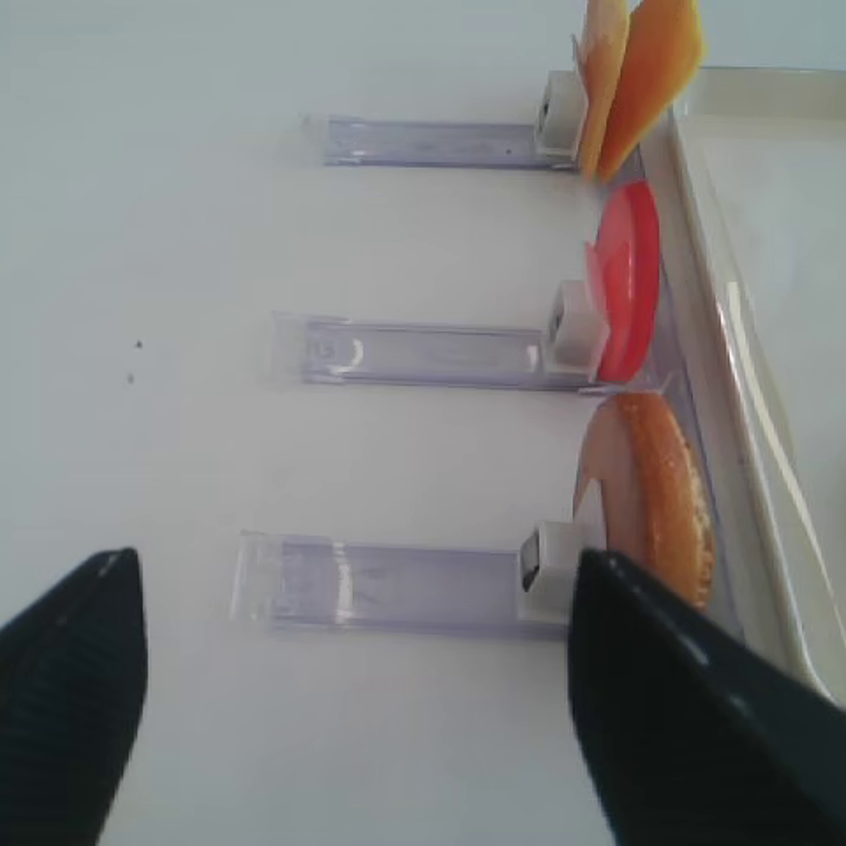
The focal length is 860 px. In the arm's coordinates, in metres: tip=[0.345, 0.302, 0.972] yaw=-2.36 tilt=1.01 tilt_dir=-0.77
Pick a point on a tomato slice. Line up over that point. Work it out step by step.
Tomato slice: at (624, 247)
Where the gripper would land: (378, 844)
Offset right in the picture: about 0.107 m
Offset up in the picture: about 0.201 m
Picture right, in the arm's axes = (cos(yaw), sin(yaw)) = (cos(-2.36), sin(-2.36)) = (-0.710, -0.704)
Picture up, in the arm's axes = (-sin(yaw), cos(yaw)) = (0.704, -0.710)
Move = offset right * picture right + offset up * picture up = 0.107 * (-0.710, -0.704) + 0.201 * (0.704, -0.710) = (0.066, -0.218) m
New position = tip + move = (0.345, 0.302) + (0.066, -0.218) = (0.411, 0.084) m
Length of the move = sqrt(0.066^2 + (-0.218)^2) = 0.228 m
Lined up already (within 0.02 m)? 0.228 >= 0.02, so no
